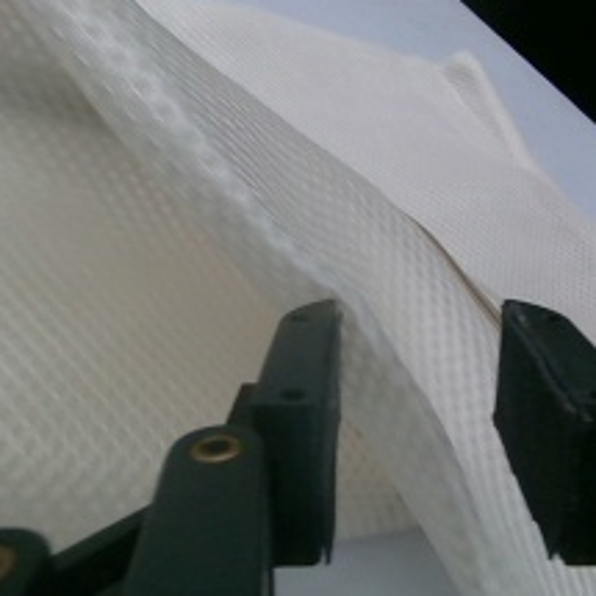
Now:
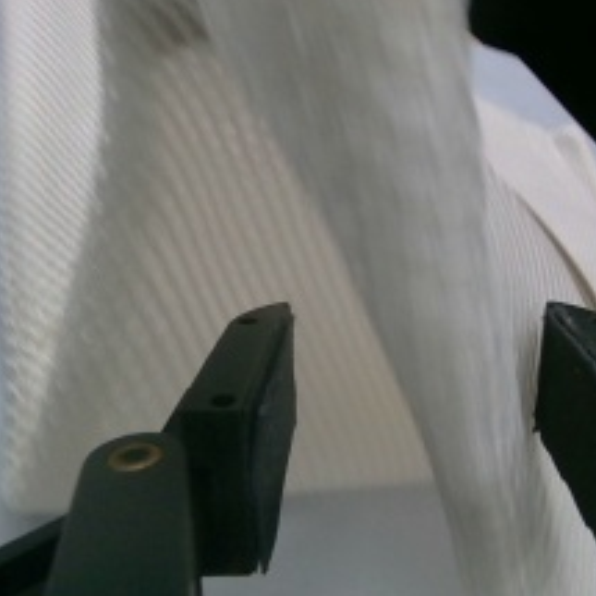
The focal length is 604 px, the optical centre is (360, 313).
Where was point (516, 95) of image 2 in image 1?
[414, 8]
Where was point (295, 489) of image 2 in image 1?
hidden
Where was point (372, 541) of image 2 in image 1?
out of view
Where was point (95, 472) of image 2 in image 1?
on the gripper
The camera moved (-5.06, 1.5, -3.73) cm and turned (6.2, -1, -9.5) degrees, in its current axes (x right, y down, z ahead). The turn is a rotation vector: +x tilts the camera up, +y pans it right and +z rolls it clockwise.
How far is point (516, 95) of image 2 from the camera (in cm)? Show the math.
Match in image 1: (414, 8)
Lens distortion: small
Without the rotation = (414, 8) rotated by (-6.2, 1, 9.5) degrees = (464, 98)
Parallax in x = 464 - 516 = -52 px
Pixels from centre = 464 - 360 = 104 px
Depth = (focal length * move right - pixels from centre * move ahead) / parallax = (604 * (-5.06) - 104 * (-3.73)) / (-52) = (-3056.24 - (-387.92)) / (-52) = -2668.32 / (-52) = 51.3 cm
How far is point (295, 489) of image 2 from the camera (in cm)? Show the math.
Match in image 1: hidden, so can't triangulate
Depth: about 18.2 cm
